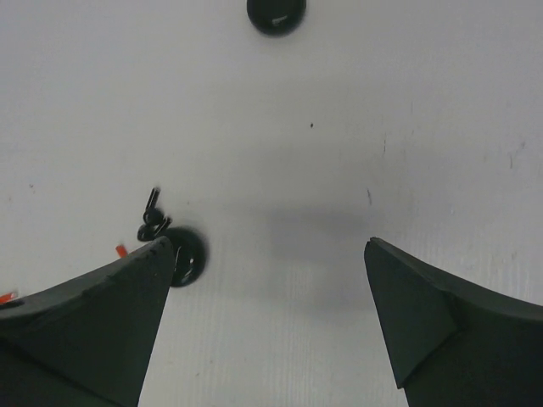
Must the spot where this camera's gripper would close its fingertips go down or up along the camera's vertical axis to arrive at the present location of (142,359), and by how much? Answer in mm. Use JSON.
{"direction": "down", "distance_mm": 36}

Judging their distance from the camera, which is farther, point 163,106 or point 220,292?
point 163,106

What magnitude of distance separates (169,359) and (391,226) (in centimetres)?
21.3

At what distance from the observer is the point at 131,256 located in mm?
118

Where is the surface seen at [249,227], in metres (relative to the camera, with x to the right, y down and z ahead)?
(-0.020, 0.018, 0.272)

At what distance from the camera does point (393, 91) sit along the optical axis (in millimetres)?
256

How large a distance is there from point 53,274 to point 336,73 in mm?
315

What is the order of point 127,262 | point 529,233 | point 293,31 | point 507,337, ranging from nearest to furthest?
1. point 507,337
2. point 127,262
3. point 529,233
4. point 293,31

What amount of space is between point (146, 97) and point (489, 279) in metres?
0.32

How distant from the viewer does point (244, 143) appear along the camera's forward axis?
27.9 cm

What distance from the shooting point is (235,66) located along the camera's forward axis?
28.7 centimetres

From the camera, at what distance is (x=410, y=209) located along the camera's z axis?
0.25 meters

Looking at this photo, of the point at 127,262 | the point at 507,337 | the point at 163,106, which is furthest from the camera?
the point at 163,106

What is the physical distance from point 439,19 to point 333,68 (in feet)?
0.29

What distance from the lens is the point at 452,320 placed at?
0.08m

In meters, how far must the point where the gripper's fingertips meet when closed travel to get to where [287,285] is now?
0.12

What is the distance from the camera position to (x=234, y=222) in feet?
0.90

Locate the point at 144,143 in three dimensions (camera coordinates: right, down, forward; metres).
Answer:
(-0.117, -0.057, 0.300)

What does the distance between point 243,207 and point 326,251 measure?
76mm

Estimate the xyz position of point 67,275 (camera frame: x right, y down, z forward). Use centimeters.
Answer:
(-19.3, 6.5, 30.7)

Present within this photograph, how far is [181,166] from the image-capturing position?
0.952 ft

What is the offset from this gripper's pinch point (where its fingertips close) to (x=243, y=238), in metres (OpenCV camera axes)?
(-0.022, 0.009, 0.123)

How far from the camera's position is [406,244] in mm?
244

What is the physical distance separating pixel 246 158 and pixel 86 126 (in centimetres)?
16.6

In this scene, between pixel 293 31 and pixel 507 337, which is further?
pixel 293 31

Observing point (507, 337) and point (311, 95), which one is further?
point (311, 95)

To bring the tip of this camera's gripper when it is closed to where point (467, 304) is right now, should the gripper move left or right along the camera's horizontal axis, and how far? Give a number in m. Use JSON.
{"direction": "right", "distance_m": 0.047}
